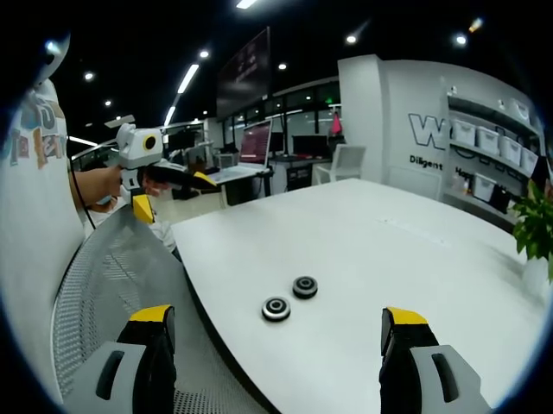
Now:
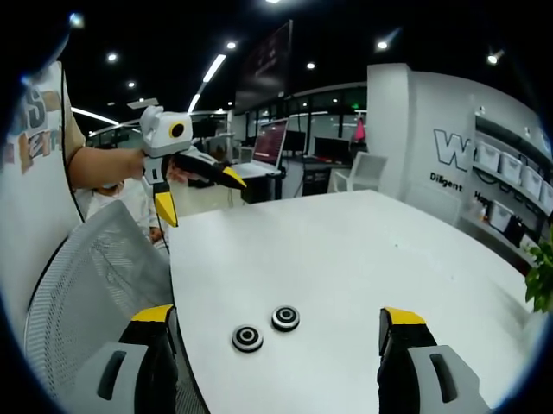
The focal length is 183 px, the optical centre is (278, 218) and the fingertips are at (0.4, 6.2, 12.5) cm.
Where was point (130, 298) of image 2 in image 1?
[147, 296]
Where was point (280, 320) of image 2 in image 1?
[301, 288]
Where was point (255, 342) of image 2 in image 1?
[284, 310]
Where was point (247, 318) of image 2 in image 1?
[270, 293]
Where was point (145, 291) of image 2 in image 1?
[161, 289]
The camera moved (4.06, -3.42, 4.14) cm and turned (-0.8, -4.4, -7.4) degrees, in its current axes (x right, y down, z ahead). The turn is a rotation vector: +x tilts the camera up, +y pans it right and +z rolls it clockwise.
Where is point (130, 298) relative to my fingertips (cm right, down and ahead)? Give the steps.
Same point in image 1: (147, 296)
Lens distortion: too large to triangulate
Depth by eye ~ 19.6 cm
Right of the camera ~ -23.2 cm
Down from the camera ~ 12.6 cm
Offset = (right, down, depth) - fingertips = (-23.2, 12.6, 19.6) - (0.4, 6.2, 12.5) = (-23.6, 6.4, 7.1) cm
Would the fingertips close on that exact spot? no
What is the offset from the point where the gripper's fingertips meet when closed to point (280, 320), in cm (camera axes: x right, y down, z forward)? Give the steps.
Same point in image 1: (301, 288)
Lens distortion: too large to triangulate
Depth by eye ~ 24.0 cm
Right of the camera ~ 0.2 cm
Down from the camera ~ 15.0 cm
Offset = (right, down, depth) - fingertips = (0.2, 15.0, 24.0) - (0.4, 6.2, 12.5) = (-0.2, 8.8, 11.5) cm
Would the fingertips close on that exact spot? no
